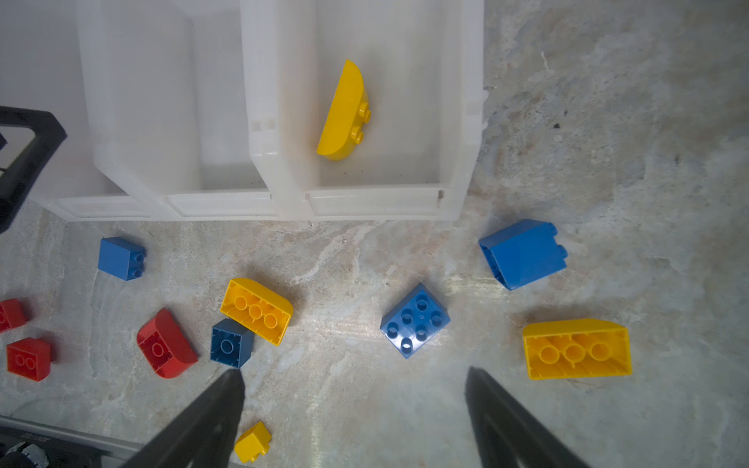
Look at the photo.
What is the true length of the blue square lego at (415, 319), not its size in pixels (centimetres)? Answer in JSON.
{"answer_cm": 5.0}
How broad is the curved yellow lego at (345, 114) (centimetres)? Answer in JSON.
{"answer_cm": 3.2}
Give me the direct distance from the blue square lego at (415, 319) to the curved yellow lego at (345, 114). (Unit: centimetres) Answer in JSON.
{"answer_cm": 15.7}
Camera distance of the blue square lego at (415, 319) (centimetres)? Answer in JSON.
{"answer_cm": 21.1}
